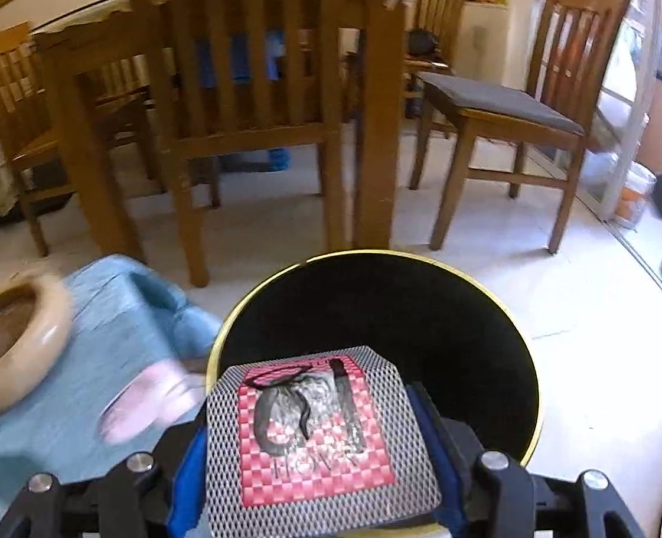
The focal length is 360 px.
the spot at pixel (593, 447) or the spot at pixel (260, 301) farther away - The spot at pixel (593, 447)
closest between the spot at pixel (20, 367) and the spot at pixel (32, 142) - The spot at pixel (20, 367)
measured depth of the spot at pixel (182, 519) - 2.4 inches
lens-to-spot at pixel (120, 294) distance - 10.3 inches
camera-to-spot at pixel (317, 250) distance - 42.5 inches
